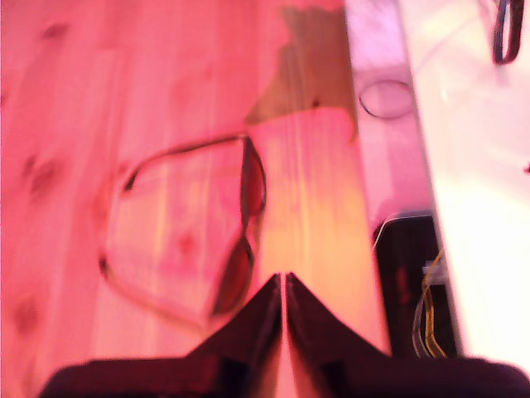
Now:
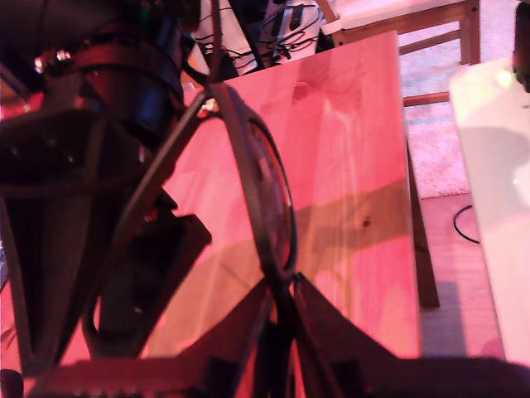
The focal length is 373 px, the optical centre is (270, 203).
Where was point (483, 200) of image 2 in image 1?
[421, 75]
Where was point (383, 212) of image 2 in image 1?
[331, 90]
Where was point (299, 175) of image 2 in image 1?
[241, 51]
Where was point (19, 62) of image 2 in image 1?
out of view
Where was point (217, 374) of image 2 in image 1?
on the gripper
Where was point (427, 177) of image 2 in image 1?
hidden
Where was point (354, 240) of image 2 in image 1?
[306, 118]
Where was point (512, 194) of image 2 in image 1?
[446, 69]
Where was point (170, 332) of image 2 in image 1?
[131, 221]
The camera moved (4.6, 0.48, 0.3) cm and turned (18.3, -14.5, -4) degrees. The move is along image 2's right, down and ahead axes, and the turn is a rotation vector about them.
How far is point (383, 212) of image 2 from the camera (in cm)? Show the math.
In image 1: (331, 90)
Lens distortion: small
Without the rotation = (331, 90) rotated by (-18.3, 14.5, 4) degrees = (434, 217)
Shift in x = 434 − 383 = 51 px
Pixels from centre = 434 − 270 = 164 px
Depth = (focal length × move right − pixels from centre × move ahead) ÷ shift = (373 × 4.6 − 164 × 0.3) ÷ 51 = (1715.8 − 49.2) ÷ 51 = 1666.6 ÷ 51 = 32.7 cm
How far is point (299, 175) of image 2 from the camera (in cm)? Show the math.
In image 1: (241, 51)
Lens distortion: small
Without the rotation = (241, 51) rotated by (-18.3, 14.5, 4) degrees = (342, 179)
Shift in x = 342 − 299 = 43 px
Pixels from centre = 342 − 270 = 72 px
Depth = (focal length × move right − pixels from centre × move ahead) ÷ shift = (373 × 4.6 − 72 × 0.3) ÷ 43 = (1715.8 − 21.6) ÷ 43 = 1694.2 ÷ 43 = 39.4 cm
